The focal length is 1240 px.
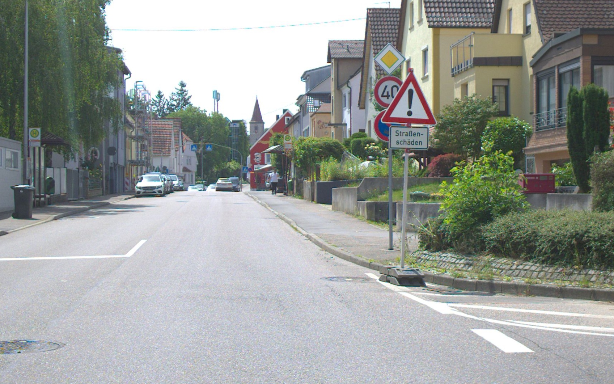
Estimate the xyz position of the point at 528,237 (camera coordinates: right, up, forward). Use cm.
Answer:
(305, -62, 1712)

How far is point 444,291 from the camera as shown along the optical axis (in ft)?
54.3

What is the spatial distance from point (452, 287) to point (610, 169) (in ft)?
20.6

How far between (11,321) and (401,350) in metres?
4.19

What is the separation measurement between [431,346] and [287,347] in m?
1.24

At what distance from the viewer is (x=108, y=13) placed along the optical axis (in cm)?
5904

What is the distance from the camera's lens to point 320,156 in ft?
226

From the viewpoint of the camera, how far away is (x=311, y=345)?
1071cm

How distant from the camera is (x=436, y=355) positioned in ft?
33.3

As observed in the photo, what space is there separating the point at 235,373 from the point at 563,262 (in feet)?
27.0

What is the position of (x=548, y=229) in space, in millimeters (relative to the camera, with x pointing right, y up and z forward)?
(3266, -506, 16817)

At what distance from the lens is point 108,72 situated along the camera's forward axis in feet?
171

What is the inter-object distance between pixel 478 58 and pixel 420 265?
3162 centimetres

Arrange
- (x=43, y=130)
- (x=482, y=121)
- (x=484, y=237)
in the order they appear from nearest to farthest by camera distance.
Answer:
1. (x=484, y=237)
2. (x=482, y=121)
3. (x=43, y=130)

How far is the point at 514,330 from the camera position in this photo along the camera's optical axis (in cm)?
1177

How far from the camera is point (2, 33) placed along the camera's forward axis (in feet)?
165

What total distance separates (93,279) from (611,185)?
9779 millimetres

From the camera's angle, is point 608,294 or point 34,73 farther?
point 34,73

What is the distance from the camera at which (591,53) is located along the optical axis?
32178 millimetres

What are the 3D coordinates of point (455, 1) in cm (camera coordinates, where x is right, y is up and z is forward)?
(696, 890, 5827)

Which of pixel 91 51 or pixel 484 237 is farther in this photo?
pixel 91 51

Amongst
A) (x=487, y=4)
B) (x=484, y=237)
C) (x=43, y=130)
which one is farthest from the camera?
(x=487, y=4)

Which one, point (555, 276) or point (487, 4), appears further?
point (487, 4)
